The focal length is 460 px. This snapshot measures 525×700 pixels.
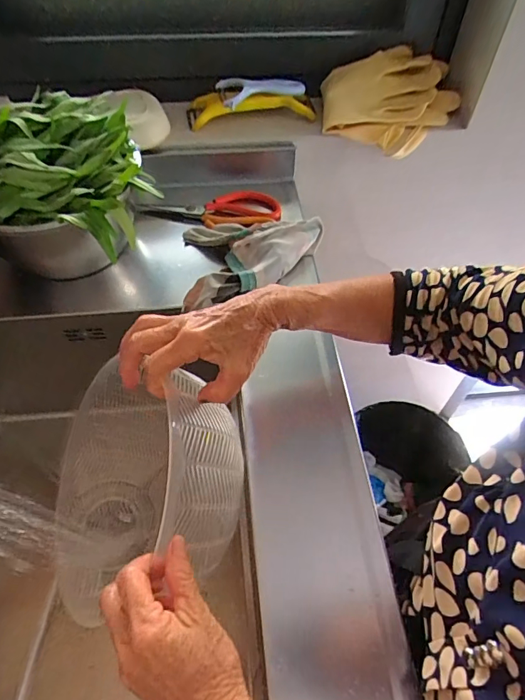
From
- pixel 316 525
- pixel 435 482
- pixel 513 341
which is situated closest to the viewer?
pixel 513 341

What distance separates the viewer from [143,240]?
0.65m

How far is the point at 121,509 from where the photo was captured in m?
0.60

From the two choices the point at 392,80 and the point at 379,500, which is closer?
the point at 392,80

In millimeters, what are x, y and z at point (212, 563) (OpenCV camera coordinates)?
(-42, 176, 377)

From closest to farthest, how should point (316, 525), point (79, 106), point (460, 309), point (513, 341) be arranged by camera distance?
point (513, 341) → point (460, 309) → point (79, 106) → point (316, 525)

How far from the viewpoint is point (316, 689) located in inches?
23.36

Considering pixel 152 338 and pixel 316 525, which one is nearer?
pixel 152 338

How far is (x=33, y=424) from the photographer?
0.66 metres

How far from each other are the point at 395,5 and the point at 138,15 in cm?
37.4

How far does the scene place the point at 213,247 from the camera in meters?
0.59

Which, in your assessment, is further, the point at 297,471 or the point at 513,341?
the point at 297,471

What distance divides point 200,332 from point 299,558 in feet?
1.48

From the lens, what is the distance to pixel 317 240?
0.60 metres

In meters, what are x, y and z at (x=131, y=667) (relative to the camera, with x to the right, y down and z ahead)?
(-0.084, 0.203, 0.292)

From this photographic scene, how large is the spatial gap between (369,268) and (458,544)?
2.882 ft

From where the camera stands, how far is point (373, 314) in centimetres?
41.9

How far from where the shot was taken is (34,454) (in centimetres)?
65.4

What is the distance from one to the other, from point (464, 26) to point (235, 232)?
441 mm

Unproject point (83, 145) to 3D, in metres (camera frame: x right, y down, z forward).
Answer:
(-0.204, -0.233, 0.523)

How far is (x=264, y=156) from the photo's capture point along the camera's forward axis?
66.4cm

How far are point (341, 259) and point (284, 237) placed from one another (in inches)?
20.04

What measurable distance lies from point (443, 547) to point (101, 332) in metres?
0.43
